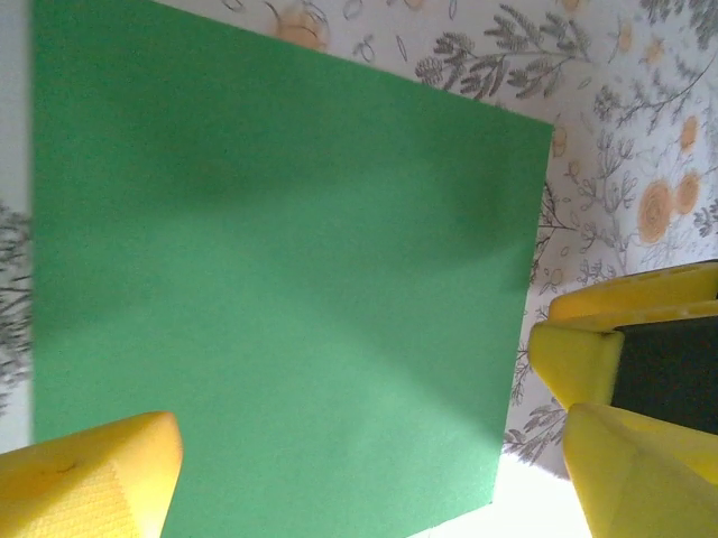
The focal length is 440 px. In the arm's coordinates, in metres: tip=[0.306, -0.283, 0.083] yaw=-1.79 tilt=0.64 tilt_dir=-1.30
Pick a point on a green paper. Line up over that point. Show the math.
Green paper: at (285, 232)
Going straight down, the gripper lands at: (265, 348)
Gap right in the image ≈ 0.008 m
Gap up in the image ≈ 0.039 m
Image right, in the arm's axes = (cos(yaw), sin(yaw)) = (cos(-1.79), sin(-1.79)) = (-0.217, -0.976)
Image up, in the arm's axes = (-sin(yaw), cos(yaw)) = (0.976, -0.217)
Move = gap right × image right + gap up × image up = 0.008 × (-0.217, -0.976) + 0.039 × (0.976, -0.217) = (0.036, -0.016) m
Target = tip + move = (0.306, -0.283) + (0.036, -0.016) = (0.342, -0.299) m
Distance to move = √(0.036² + (-0.016)²) = 0.039 m
Already lined up (within 0.02 m)? 0.039 ≥ 0.02, so no
